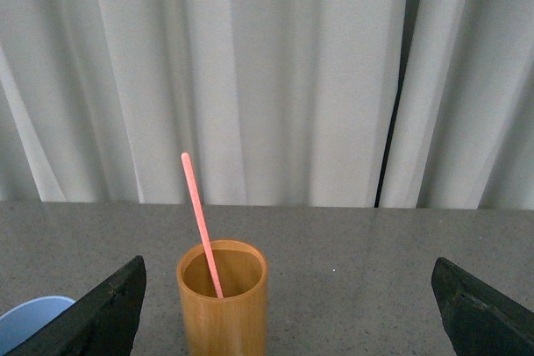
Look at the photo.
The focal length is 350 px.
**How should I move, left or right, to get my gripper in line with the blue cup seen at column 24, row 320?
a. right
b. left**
b

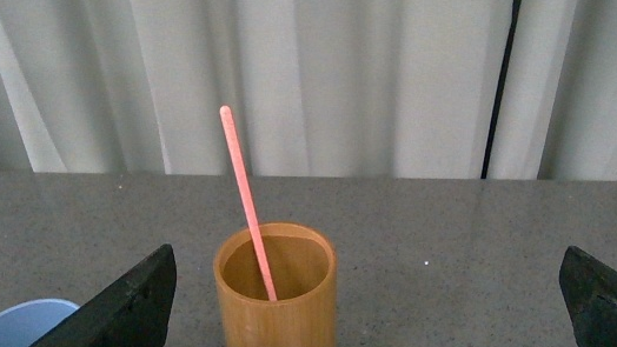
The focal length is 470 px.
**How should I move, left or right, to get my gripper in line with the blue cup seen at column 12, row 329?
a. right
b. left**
b

